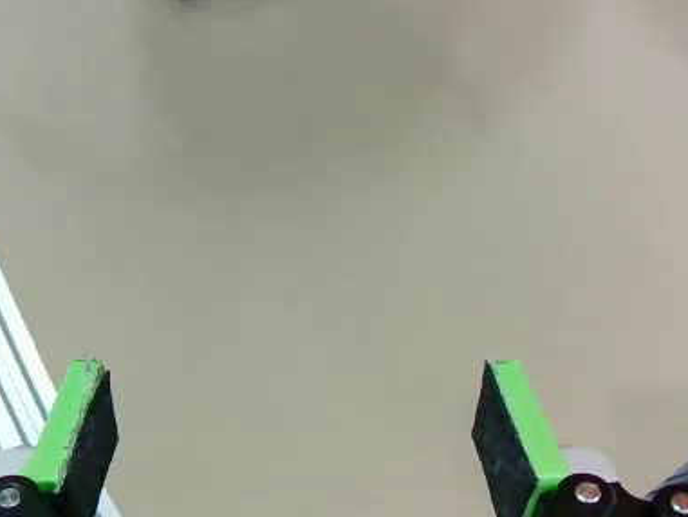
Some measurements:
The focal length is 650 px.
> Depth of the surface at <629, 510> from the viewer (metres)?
0.097 metres
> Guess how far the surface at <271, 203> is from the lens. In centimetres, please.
43.5 centimetres
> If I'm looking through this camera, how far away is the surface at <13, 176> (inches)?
17.0 inches
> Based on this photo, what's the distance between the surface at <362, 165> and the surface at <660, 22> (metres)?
0.277 metres
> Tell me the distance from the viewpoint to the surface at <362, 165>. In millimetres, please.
441 millimetres
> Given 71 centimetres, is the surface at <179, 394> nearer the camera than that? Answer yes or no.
yes
